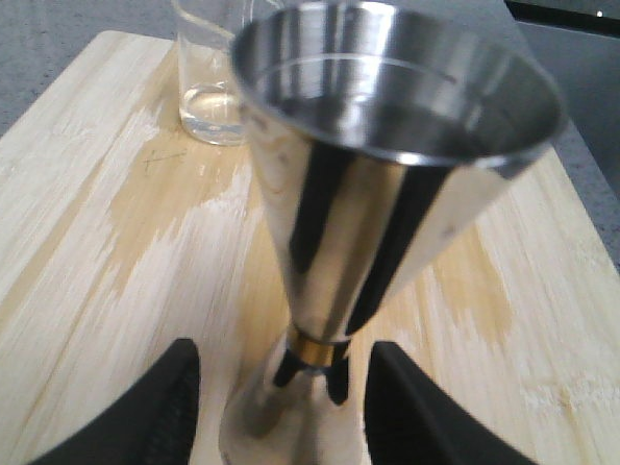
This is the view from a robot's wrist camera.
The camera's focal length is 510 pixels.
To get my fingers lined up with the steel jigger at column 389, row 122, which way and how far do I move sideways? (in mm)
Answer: 20 millimetres to the right
